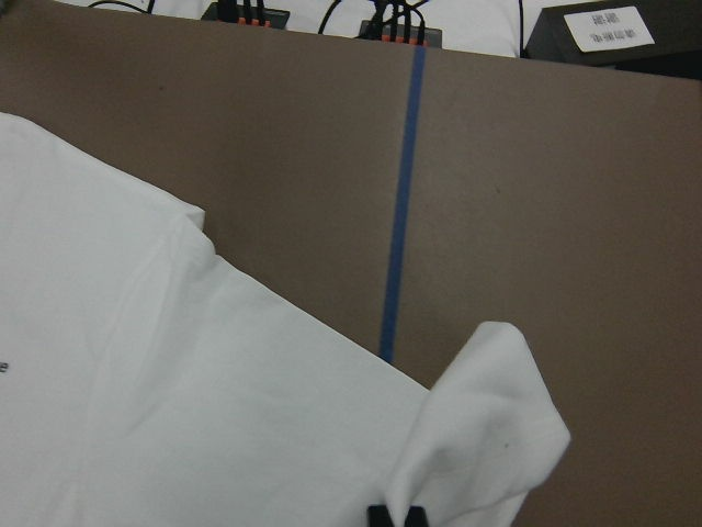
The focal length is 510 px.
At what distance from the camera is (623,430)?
343 mm

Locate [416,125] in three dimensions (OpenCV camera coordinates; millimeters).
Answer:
(54, -115, 427)

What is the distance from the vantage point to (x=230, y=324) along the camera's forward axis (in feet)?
1.196

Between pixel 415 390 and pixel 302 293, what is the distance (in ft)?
0.348

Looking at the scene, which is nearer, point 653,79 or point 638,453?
point 638,453

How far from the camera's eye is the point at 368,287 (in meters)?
0.376

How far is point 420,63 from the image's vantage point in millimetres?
450

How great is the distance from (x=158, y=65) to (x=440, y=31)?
1.005 feet

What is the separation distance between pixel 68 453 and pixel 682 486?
0.403 metres

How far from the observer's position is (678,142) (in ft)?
1.394

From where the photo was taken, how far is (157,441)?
0.336 m

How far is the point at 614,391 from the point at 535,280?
0.093 metres

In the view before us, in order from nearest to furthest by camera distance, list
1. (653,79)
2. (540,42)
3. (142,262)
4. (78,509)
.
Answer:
1. (78,509)
2. (142,262)
3. (653,79)
4. (540,42)

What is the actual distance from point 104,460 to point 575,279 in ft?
1.157

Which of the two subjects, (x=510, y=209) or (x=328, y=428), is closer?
(x=328, y=428)

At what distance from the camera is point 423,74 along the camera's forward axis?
0.446 meters

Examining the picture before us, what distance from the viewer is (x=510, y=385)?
18.9 centimetres

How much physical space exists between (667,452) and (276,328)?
27.8cm

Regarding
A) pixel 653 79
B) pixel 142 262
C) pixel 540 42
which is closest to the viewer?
pixel 142 262

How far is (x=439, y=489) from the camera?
0.179 meters

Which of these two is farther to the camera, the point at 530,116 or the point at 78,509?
the point at 530,116

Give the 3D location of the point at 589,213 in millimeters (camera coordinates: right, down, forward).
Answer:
(187, -38, 400)

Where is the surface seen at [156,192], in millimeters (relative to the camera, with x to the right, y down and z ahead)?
(-155, -55, 400)
